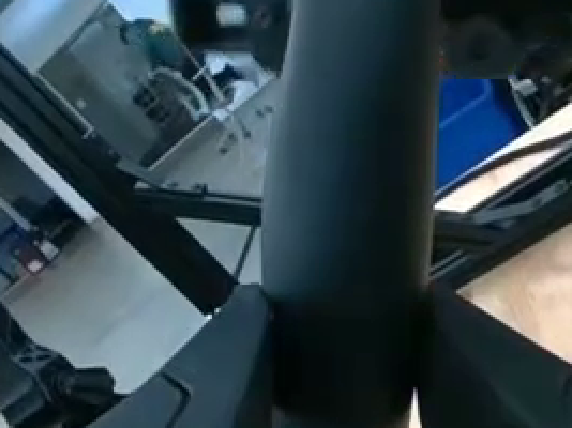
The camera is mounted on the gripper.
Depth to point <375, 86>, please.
Roughly 8.4 cm.
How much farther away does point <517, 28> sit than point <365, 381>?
Estimated 9.2 cm.
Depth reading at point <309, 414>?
It's 9.8 cm away.
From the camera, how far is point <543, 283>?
Depth: 50.5 cm.
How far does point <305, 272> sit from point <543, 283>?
About 45.4 cm.
